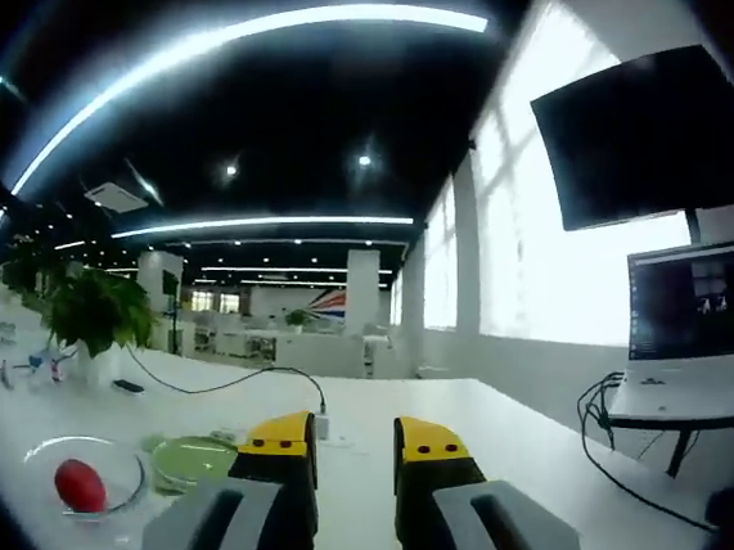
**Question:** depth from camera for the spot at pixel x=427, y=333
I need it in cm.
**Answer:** approximately 378.9 cm

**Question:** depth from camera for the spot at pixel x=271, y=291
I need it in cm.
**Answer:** approximately 513.3 cm

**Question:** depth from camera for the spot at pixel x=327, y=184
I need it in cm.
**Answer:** approximately 353.7 cm

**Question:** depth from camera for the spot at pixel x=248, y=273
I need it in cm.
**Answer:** approximately 512.5 cm

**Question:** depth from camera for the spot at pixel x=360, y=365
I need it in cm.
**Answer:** approximately 158.1 cm

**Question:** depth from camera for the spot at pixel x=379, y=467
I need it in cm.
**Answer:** approximately 34.8 cm

